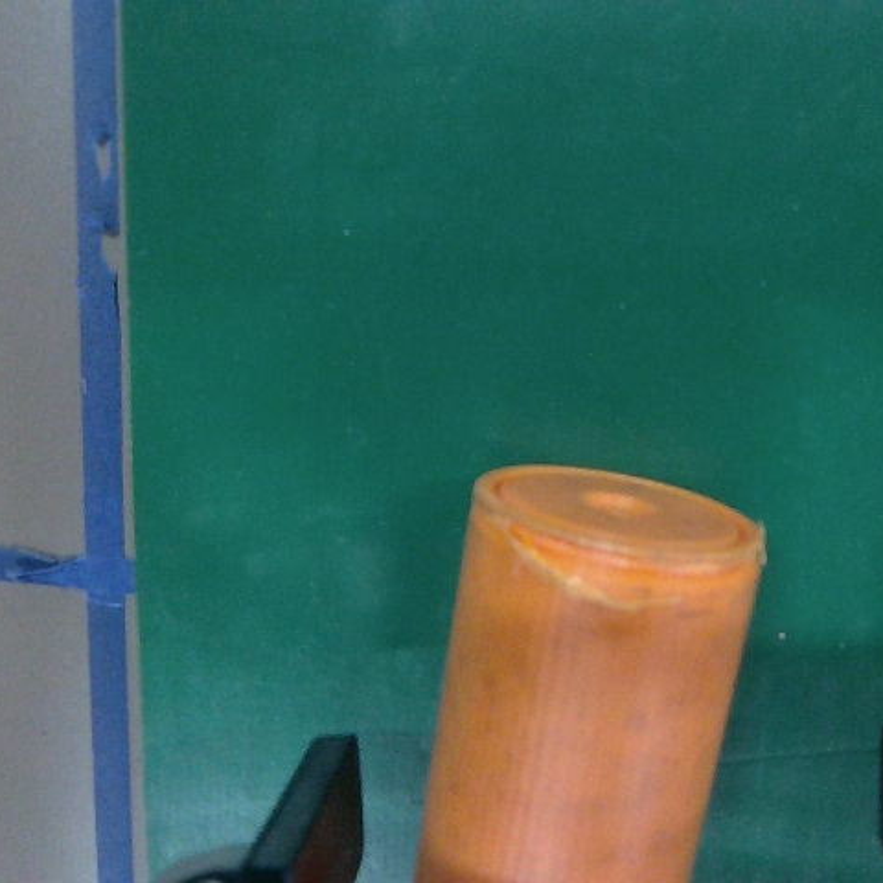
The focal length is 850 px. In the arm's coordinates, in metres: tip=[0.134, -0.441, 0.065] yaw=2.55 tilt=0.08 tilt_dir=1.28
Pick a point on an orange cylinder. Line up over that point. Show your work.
Orange cylinder: at (607, 587)
Spot straight below the gripper: (616, 755)
Gap right in the picture: about -0.005 m
Gap up in the picture: about 0.043 m
Picture right, in the arm's axes = (cos(yaw), sin(yaw)) = (cos(2.55), sin(2.55)) = (-0.830, 0.558)
Picture up, in the arm's axes = (-sin(yaw), cos(yaw)) = (-0.558, -0.830)
Move = gap right * picture right + gap up * picture up = -0.005 * (-0.830, 0.558) + 0.043 * (-0.558, -0.830) = (-0.020, -0.038) m
New position = tip + move = (0.134, -0.441) + (-0.020, -0.038) = (0.114, -0.479) m
Length of the move = sqrt((-0.020)^2 + (-0.038)^2) = 0.043 m
Lined up before the move (within 0.02 m)? 0.043 >= 0.02, so no
